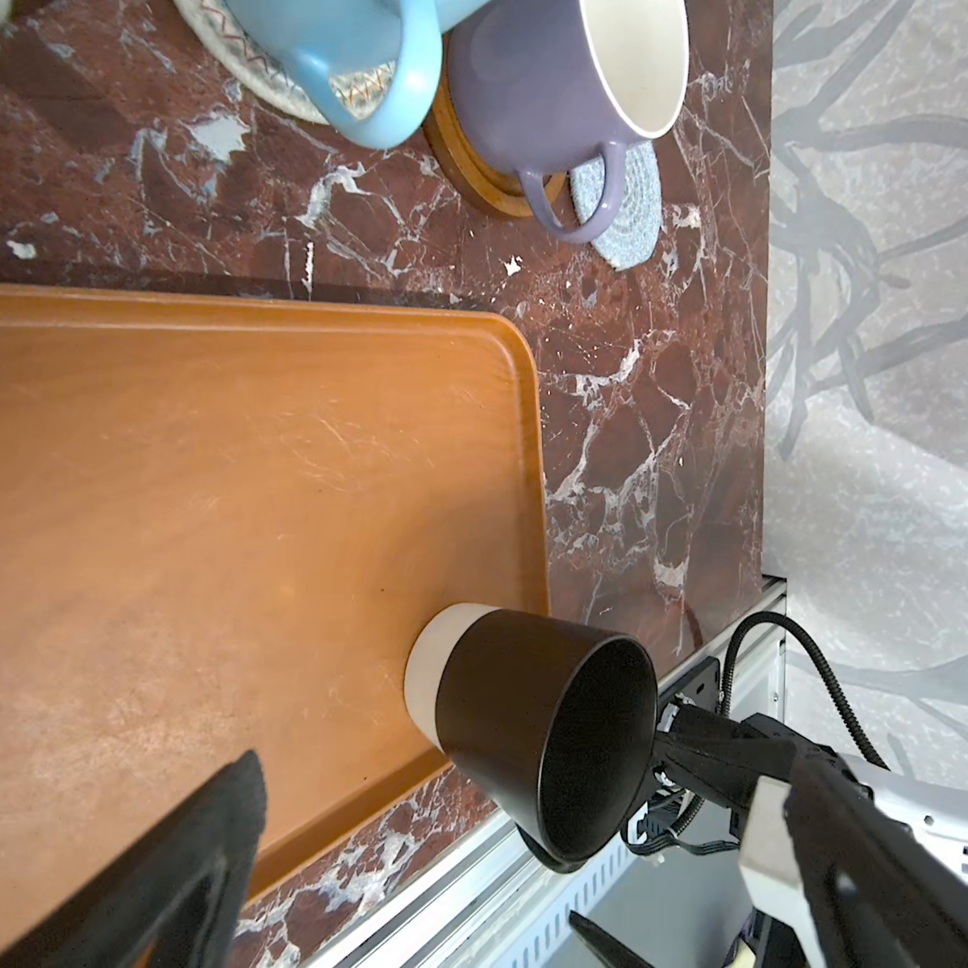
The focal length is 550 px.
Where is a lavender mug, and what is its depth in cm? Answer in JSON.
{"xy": [565, 78], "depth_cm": 22.7}
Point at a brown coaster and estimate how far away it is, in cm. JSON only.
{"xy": [486, 186], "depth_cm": 28.7}
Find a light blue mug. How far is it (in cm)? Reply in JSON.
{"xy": [324, 38], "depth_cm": 18.5}
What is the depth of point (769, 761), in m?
0.276
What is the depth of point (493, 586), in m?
0.320
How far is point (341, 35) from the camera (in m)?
0.181
